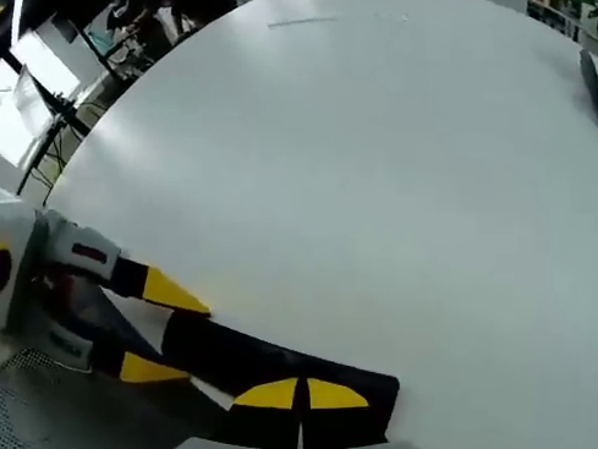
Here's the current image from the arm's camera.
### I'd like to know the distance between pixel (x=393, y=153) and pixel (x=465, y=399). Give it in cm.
It's about 17.6 cm.

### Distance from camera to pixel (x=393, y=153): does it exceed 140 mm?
yes

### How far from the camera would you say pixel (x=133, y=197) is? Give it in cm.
Maybe 25.9 cm.

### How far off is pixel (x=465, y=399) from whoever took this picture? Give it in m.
0.095 m, roughly.

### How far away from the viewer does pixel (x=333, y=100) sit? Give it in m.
Approximately 0.237 m.

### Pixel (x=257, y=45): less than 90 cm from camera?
yes

